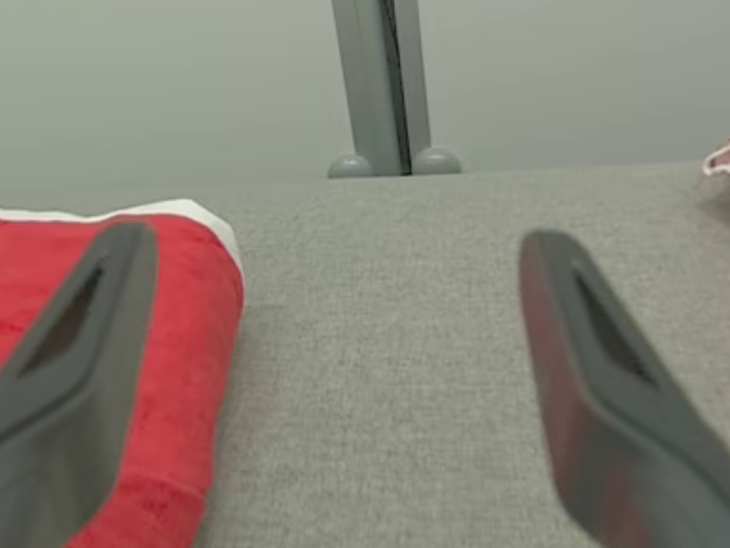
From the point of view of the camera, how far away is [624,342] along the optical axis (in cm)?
8.9

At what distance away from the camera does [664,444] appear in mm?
78

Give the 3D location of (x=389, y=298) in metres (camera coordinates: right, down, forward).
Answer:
(0.009, 0.008, 0.355)

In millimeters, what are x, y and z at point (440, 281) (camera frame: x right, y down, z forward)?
(29, 2, 361)

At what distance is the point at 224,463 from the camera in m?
0.286

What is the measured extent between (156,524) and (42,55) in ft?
2.077

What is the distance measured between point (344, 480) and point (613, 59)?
1.708ft

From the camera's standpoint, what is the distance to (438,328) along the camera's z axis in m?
0.333

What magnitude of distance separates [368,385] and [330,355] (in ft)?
0.077

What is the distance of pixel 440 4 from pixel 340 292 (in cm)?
40.3

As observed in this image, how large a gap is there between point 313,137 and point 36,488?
0.711 metres

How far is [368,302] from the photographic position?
1.162ft

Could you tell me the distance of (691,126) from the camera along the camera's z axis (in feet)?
2.365

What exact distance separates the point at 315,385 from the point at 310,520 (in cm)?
5.8

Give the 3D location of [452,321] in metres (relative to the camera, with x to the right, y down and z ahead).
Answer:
(0.031, 0.016, 0.336)

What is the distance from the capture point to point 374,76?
2.435 ft

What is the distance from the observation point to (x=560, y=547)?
0.810 feet

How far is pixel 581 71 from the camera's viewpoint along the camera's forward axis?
27.97 inches
